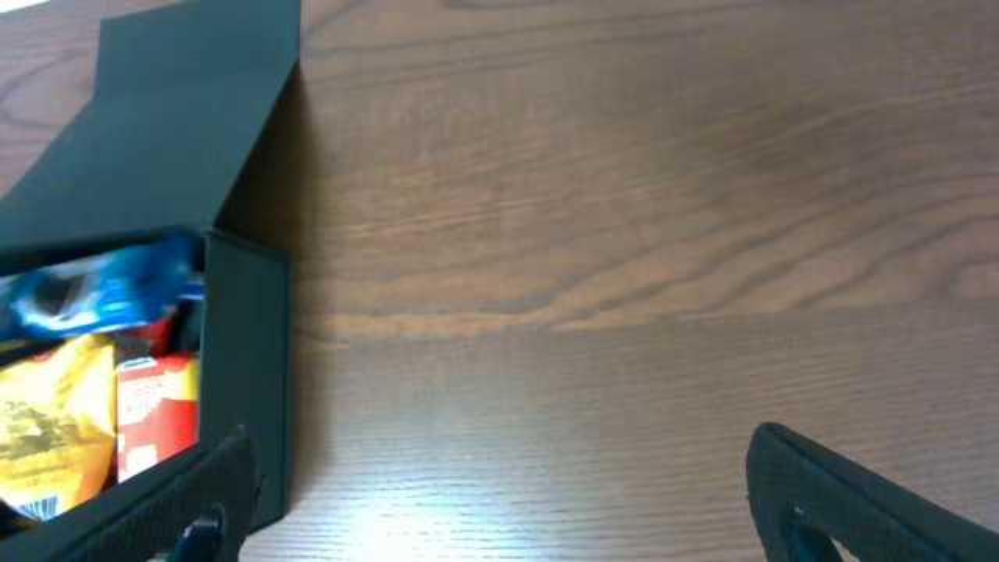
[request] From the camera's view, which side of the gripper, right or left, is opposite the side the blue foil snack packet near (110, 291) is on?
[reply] right
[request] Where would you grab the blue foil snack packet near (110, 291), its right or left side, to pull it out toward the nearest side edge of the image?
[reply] left
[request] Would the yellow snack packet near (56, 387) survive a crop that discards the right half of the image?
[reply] yes
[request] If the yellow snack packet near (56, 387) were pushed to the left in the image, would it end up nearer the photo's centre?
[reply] no
